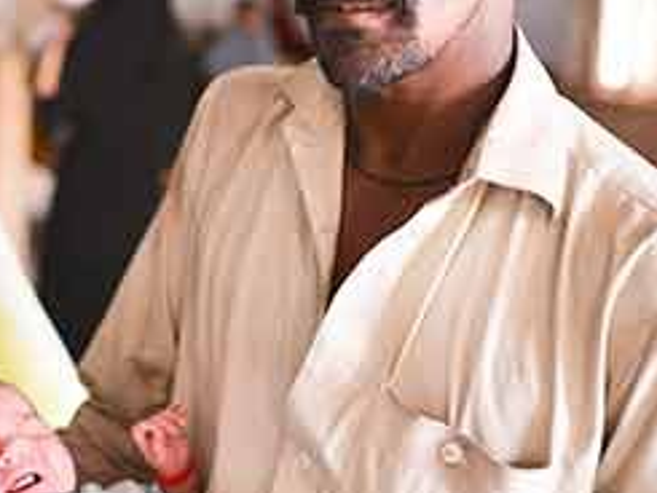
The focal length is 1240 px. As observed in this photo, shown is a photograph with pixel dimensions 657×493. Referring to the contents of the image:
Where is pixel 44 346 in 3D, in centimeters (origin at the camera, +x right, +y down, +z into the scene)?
(-40, 14, 175)

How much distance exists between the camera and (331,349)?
108cm

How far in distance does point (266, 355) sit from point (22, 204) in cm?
403

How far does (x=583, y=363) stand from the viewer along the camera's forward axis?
1.00m

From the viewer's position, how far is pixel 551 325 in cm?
101

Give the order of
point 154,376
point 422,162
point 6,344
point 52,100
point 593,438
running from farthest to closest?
point 52,100, point 6,344, point 154,376, point 422,162, point 593,438

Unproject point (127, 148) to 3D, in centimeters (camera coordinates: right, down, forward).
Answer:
(-64, -31, 394)

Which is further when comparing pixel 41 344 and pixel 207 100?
pixel 41 344

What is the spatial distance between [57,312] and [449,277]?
3106 mm

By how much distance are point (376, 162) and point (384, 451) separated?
0.94 feet

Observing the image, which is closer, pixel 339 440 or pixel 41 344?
pixel 339 440

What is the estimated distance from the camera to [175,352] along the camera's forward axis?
136 cm

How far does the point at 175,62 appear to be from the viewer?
4.08m

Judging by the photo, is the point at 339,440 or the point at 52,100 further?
the point at 52,100

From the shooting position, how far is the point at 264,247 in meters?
1.18

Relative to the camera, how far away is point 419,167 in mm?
1178

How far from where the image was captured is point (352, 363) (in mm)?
1082

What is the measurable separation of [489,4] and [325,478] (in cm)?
43

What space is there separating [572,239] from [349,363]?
21cm

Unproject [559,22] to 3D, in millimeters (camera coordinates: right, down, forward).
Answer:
(1270, -1247, 7020)

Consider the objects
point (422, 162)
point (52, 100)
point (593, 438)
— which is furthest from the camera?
point (52, 100)

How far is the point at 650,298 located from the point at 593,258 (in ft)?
0.19

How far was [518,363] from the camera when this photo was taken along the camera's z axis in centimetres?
102
